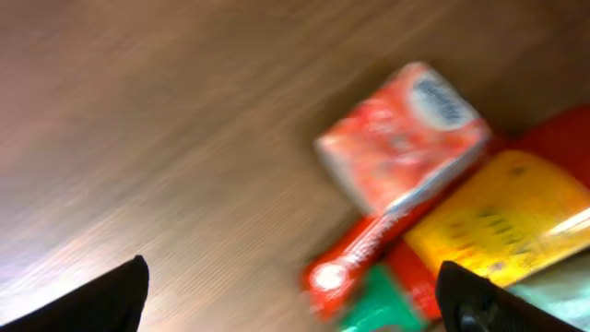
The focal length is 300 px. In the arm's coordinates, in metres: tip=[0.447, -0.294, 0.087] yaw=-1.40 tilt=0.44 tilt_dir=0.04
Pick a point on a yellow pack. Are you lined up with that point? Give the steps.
Yellow pack: at (509, 225)
Where the gripper would land: (283, 222)
Offset right in the picture ≈ 0.106 m
Offset up in the picture ≈ 0.006 m
Picture right, in the arm's axes = (cos(yaw), sin(yaw)) = (cos(-1.40), sin(-1.40)) = (0.170, -0.985)
Picture up, in the arm's axes = (-sin(yaw), cos(yaw)) = (0.985, 0.170)
Move = offset right × picture right + offset up × picture up = 0.106 × (0.170, -0.985) + 0.006 × (0.985, 0.170) = (0.024, -0.103) m
Target = tip + move = (0.447, -0.294) + (0.024, -0.103) = (0.471, -0.397) m
Distance to move = √(0.024² + (-0.103)²) = 0.106 m
Lined up (within 0.02 m)? 0.106 ≥ 0.02, so no
